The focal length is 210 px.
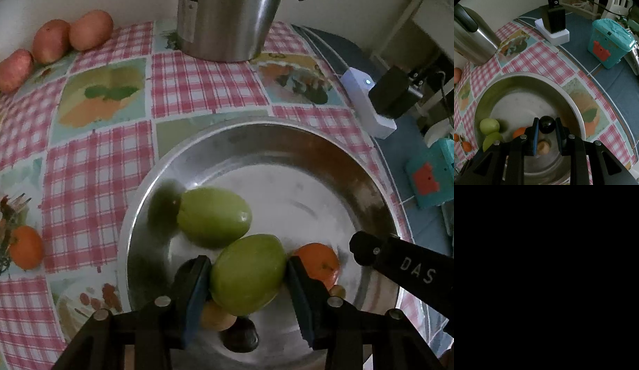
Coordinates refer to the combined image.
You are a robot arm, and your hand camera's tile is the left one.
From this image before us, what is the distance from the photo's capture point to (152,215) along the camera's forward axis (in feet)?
0.450

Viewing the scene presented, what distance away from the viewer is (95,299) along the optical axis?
125mm

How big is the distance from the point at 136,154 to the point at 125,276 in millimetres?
105

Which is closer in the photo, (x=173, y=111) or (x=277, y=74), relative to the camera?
(x=173, y=111)

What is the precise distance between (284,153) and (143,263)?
144mm

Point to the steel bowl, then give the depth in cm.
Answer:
(277, 143), 17.8 cm

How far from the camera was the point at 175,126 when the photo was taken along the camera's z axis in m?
0.192

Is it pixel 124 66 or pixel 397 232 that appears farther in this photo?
pixel 124 66

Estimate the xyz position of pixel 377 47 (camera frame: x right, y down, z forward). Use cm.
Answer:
(37.4, -37.3, 36.8)

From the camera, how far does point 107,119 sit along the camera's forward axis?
0.606ft

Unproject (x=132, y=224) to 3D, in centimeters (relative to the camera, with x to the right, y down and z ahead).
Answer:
(-6.0, 2.4, 12.4)

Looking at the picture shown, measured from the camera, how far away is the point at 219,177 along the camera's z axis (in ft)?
0.565

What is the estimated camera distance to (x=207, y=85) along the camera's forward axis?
8.54 inches

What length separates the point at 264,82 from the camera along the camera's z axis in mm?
233

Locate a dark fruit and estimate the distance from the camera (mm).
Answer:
(241, 337), 116 mm

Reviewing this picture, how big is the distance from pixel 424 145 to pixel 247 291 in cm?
42.2

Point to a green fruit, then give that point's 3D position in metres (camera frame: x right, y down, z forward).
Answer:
[248,278], at (0.009, 0.044, 0.094)

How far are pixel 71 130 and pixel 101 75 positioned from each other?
0.280 ft

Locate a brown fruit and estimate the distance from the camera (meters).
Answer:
[216, 320], 0.115 meters

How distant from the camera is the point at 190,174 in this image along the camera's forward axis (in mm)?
157

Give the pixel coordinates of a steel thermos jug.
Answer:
[229,8]

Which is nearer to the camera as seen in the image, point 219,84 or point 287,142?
point 287,142
